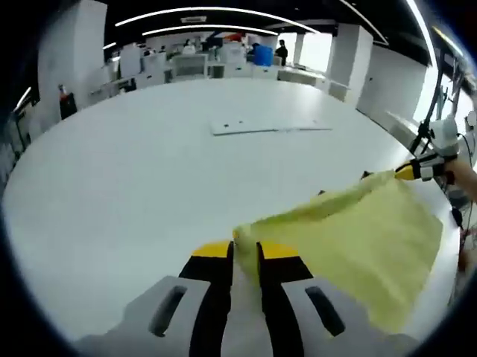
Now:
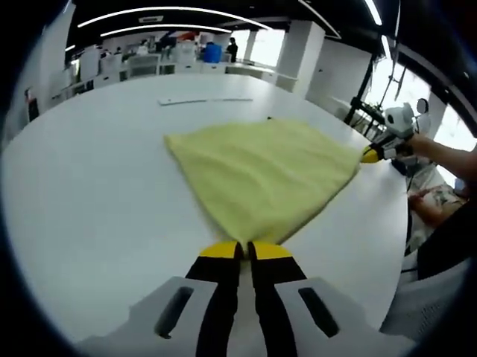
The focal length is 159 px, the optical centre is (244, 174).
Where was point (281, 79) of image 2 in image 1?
[333, 87]
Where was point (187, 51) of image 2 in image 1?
[235, 52]
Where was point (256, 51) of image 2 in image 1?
[305, 55]
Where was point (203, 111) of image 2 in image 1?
[279, 154]
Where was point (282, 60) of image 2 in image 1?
[332, 66]
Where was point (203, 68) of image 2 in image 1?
[254, 71]
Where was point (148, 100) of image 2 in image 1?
[193, 120]
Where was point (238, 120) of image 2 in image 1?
[331, 180]
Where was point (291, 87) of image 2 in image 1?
[343, 95]
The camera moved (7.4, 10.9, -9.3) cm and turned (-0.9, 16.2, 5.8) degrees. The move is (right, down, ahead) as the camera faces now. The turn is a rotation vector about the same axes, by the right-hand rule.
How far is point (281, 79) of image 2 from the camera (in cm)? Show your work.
Same point in image 1: (333, 87)
Lens distortion: too large to triangulate
Depth ≈ 360.0 cm
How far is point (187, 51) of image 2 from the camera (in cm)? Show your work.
Same point in image 1: (235, 52)
Lens distortion: too large to triangulate
Depth ≈ 158.8 cm
